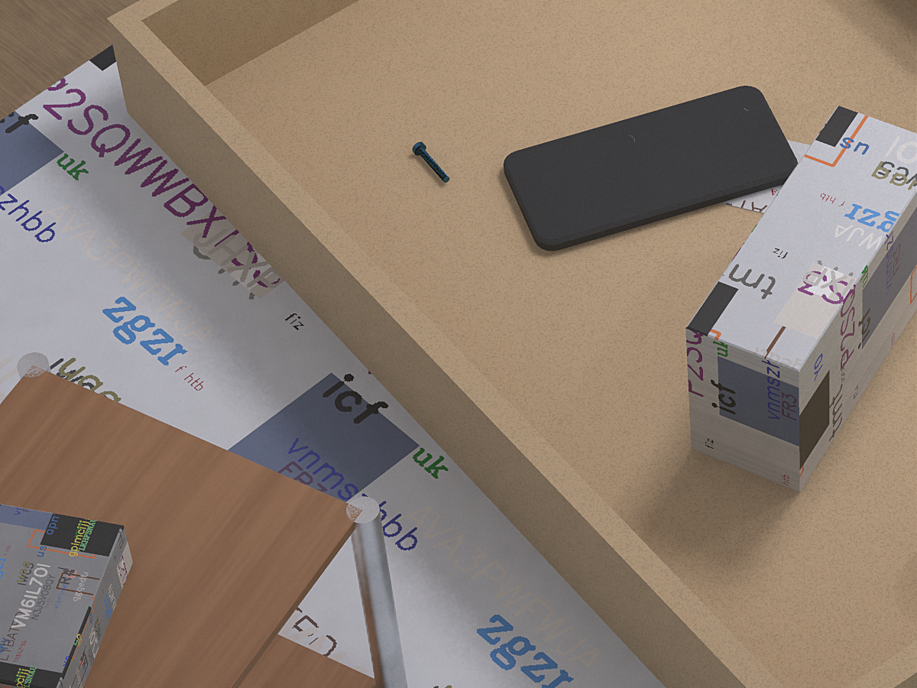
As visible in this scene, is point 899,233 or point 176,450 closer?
point 176,450

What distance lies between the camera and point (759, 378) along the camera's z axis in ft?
5.764

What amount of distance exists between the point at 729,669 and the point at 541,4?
0.519m

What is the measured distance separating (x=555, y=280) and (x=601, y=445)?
114 mm

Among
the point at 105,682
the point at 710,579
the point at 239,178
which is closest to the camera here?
the point at 105,682

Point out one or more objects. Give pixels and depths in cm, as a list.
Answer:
- bolt (429, 160): 196.7 cm
- phone (649, 167): 194.6 cm

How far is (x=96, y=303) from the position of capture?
6.336ft

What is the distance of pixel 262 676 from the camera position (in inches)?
69.38

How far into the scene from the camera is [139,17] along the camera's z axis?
196.0 centimetres

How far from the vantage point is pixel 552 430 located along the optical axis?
1848 millimetres

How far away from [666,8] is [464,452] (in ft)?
1.123

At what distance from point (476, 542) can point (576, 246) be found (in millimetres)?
198

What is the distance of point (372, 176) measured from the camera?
1970 mm

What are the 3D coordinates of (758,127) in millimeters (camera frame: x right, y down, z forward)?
(163, -118, 1958)

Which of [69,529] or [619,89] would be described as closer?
[69,529]

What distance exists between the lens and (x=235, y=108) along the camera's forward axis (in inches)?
79.16

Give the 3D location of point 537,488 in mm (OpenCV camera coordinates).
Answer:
(38, 70, 1756)

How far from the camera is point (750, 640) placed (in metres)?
1.756
